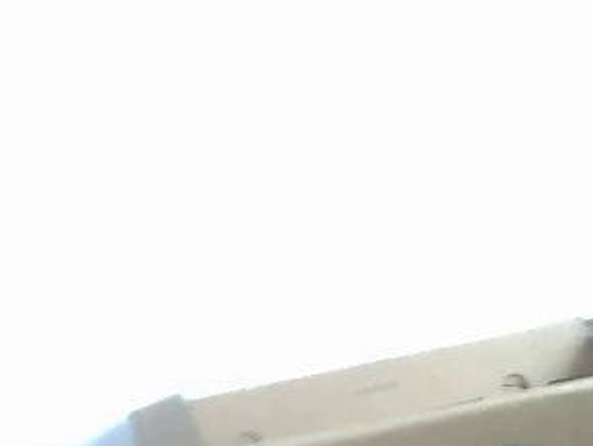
The 3D distance between the spot at (297, 330) and the spot at (33, 248) comes to 168 mm.
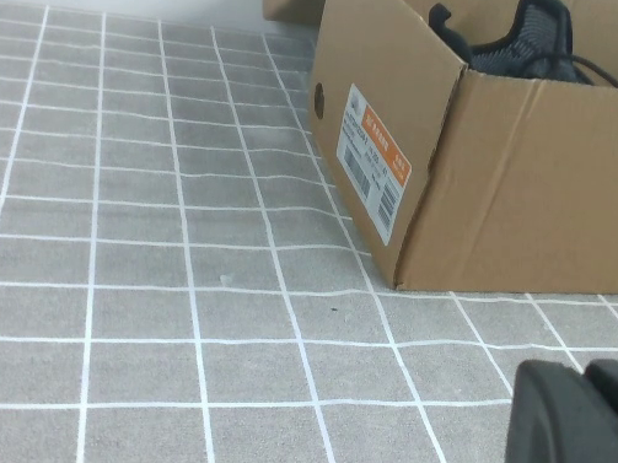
The 3D distance between the spot at (141, 182) and the spot at (487, 458) comes to 255 mm.
